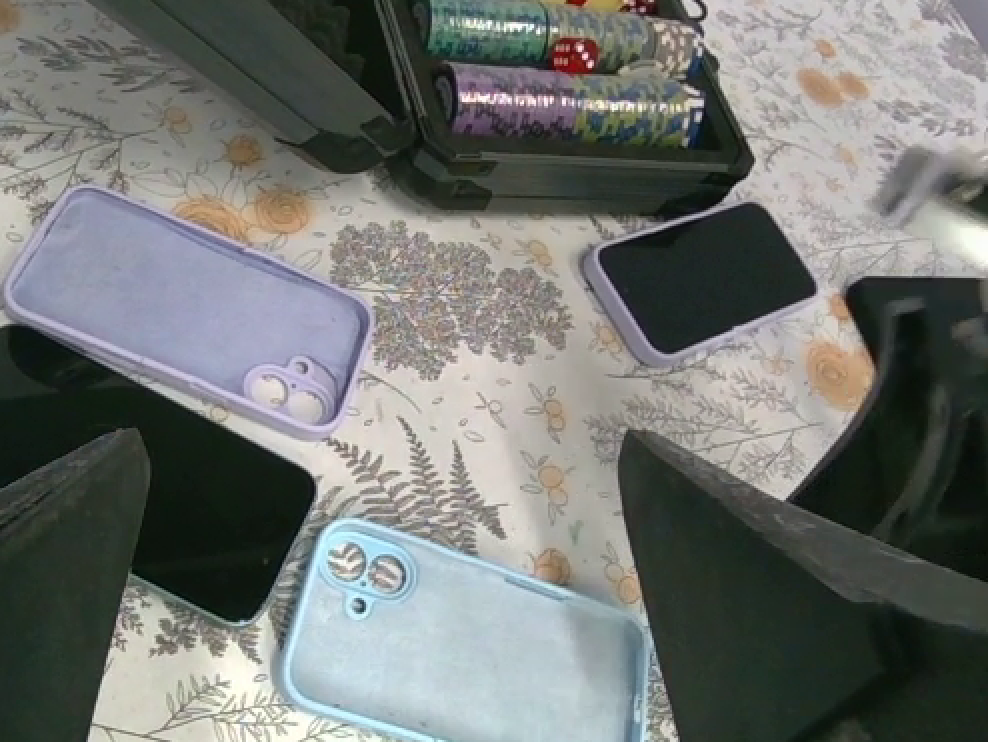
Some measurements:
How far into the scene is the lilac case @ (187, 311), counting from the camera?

About 37.8cm

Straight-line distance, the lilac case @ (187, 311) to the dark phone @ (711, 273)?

About 29.5cm

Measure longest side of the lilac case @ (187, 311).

About 15.3cm

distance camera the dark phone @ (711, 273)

About 48.9cm

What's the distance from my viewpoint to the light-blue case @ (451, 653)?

About 34.4cm

